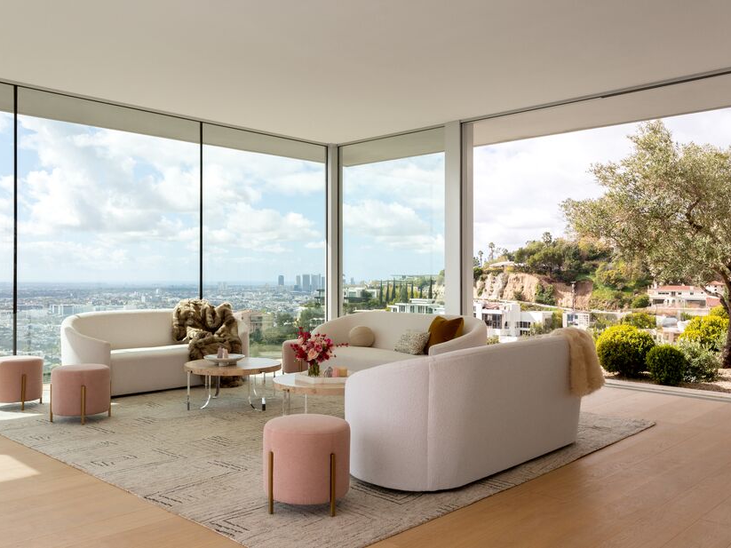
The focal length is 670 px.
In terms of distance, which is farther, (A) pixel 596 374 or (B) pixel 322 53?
(B) pixel 322 53

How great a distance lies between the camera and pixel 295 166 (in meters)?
9.70

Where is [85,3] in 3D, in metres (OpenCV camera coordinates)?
(-1.96, -1.90, 4.63)

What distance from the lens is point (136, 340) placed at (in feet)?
23.5

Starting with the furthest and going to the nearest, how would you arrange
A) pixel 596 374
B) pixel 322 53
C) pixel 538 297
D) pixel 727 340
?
pixel 538 297, pixel 727 340, pixel 322 53, pixel 596 374

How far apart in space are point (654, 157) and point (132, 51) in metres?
6.36

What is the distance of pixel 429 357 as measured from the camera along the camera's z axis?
12.0 feet

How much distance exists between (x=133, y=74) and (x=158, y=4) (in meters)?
1.81

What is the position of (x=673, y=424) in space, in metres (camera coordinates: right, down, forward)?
(2.60, 1.27, 5.69)

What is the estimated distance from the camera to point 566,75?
6.30m

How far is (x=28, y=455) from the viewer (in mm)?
4431

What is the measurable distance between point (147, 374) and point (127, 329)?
742 millimetres

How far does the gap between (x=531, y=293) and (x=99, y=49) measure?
687 centimetres

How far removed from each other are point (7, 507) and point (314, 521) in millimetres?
1635

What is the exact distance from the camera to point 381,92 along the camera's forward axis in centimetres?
698

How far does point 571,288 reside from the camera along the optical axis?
9.61 meters

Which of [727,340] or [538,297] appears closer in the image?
[727,340]

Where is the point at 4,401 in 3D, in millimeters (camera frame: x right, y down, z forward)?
(-3187, 1130, 5820)

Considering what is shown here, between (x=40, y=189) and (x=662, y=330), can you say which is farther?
(x=662, y=330)

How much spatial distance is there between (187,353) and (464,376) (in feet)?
13.5

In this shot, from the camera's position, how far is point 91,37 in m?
5.31

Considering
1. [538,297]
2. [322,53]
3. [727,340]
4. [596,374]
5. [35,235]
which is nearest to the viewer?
[596,374]

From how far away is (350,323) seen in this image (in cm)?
780
